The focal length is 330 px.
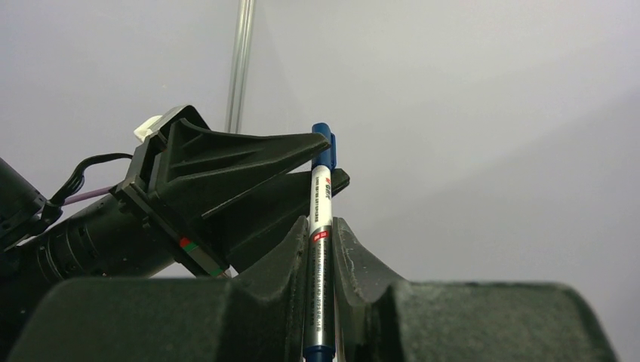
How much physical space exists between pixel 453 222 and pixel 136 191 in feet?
2.119

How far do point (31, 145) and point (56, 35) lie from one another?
17.9 cm

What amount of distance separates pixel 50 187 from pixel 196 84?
37.5 centimetres

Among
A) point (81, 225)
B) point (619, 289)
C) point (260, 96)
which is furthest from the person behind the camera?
point (260, 96)

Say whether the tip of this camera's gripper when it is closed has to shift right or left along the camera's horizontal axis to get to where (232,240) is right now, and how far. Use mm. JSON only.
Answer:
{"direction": "left", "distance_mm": 51}

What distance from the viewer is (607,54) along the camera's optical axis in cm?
57.6

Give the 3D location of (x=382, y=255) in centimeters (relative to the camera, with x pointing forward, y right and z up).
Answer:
(75.2, 13.6, -16.2)

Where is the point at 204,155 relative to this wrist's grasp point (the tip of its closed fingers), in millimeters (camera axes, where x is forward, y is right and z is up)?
(46, -71, 36)

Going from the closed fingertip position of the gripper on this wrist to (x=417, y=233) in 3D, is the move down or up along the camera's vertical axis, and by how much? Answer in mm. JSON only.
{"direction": "down", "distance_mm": 89}

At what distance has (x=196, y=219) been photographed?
16.6 cm

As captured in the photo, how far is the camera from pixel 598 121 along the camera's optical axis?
1.907 ft

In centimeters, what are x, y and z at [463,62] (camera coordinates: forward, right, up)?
(67.3, 29.0, 25.3)

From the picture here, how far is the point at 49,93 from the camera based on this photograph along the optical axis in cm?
51.4

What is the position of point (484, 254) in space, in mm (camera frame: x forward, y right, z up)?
(662, 328, -142)

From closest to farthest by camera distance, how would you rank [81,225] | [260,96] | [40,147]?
[81,225], [40,147], [260,96]

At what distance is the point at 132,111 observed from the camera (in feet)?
2.103

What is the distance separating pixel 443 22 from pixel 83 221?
2.415ft

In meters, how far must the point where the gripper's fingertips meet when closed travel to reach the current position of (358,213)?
0.631

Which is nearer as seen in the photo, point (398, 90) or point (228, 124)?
point (398, 90)

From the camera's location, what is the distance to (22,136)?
1.612ft

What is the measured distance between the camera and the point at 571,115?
1.962 feet

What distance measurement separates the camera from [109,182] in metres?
0.618

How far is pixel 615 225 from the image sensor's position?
574mm

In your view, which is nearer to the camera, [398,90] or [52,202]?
[52,202]

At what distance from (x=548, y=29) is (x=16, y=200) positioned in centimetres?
79.8

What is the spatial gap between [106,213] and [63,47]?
51.2cm

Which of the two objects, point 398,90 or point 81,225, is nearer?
point 81,225
